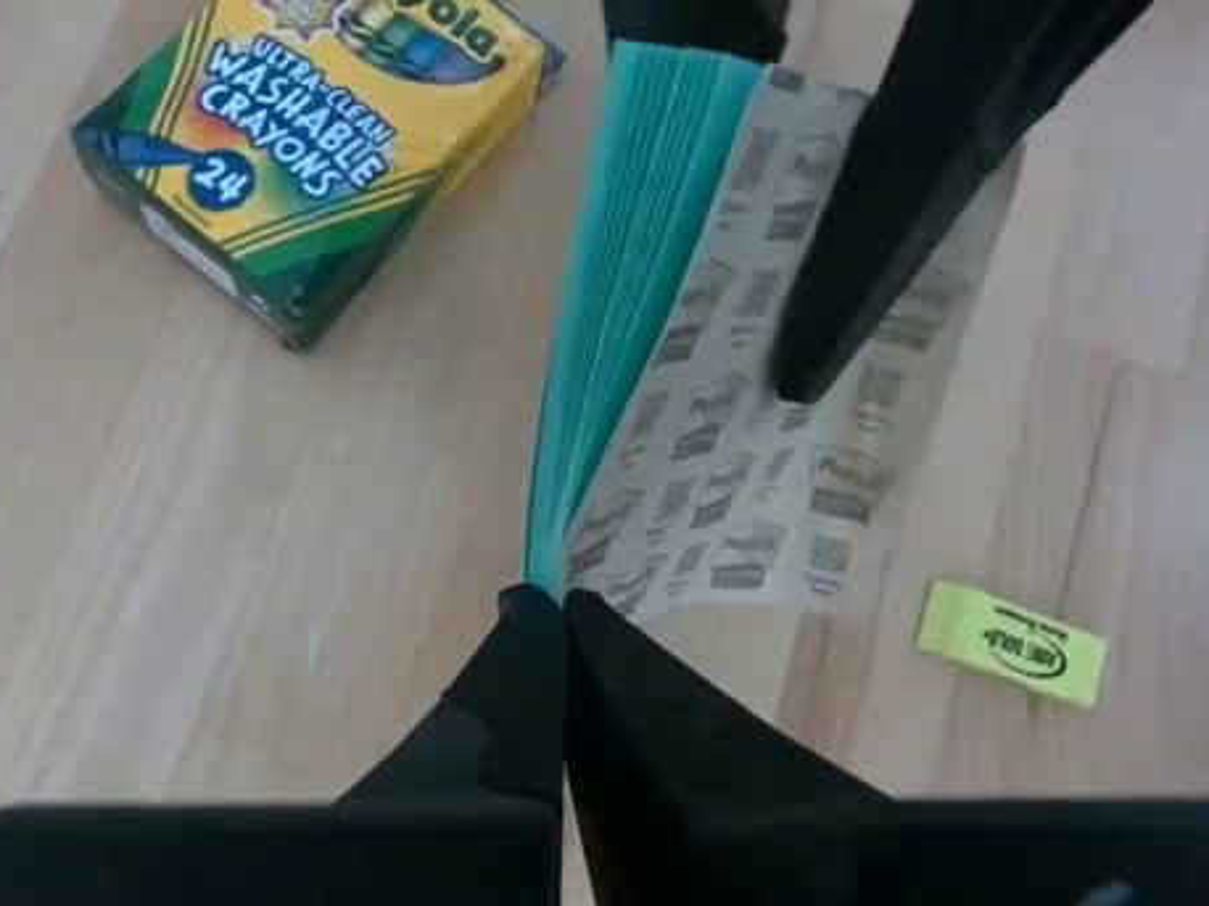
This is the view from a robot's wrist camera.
How broad is the yellow eraser, in cm? Round it.
To grasp the yellow eraser, the gripper must open about 2 cm.

What's the spatial distance between the yellow eraser seen at (985, 632) and the crayon box seen at (315, 109), in cm? Round it.
The vector from the yellow eraser seen at (985, 632) to the crayon box seen at (315, 109) has a length of 22 cm.

Next: overall length of the yellow eraser. Use cm. Round it.
Measured end to end, the yellow eraser is approximately 5 cm.

